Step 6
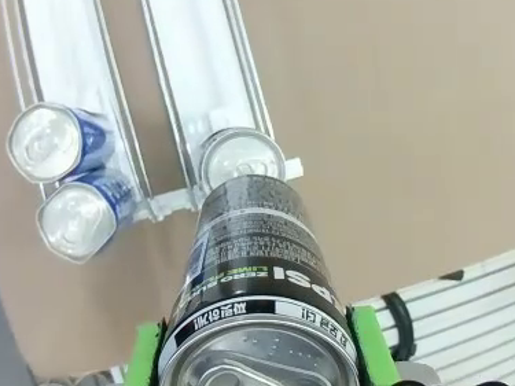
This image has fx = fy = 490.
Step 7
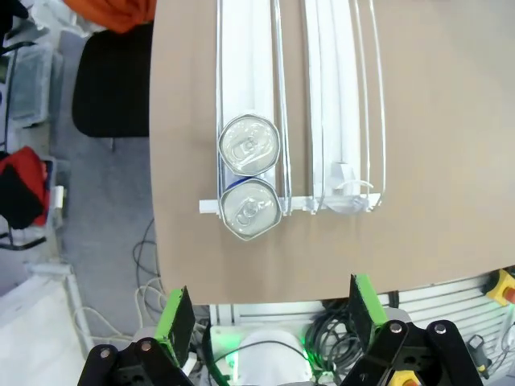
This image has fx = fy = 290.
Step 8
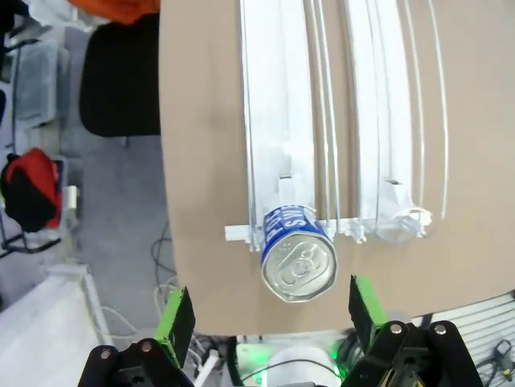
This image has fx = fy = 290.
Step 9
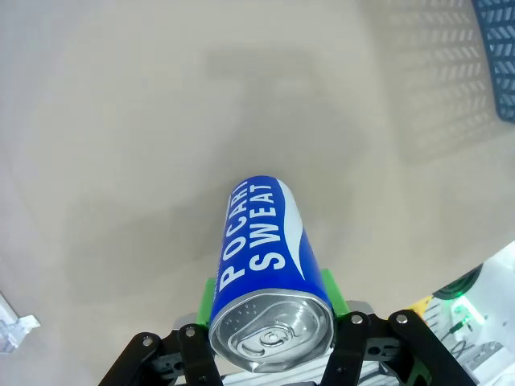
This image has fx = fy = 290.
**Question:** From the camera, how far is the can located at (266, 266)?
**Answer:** About 112 mm.

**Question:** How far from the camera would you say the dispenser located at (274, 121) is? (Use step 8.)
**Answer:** About 297 mm.

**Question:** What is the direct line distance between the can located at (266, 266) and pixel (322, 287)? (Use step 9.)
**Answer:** About 24 mm.

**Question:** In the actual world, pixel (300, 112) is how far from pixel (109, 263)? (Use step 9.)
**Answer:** About 210 mm.

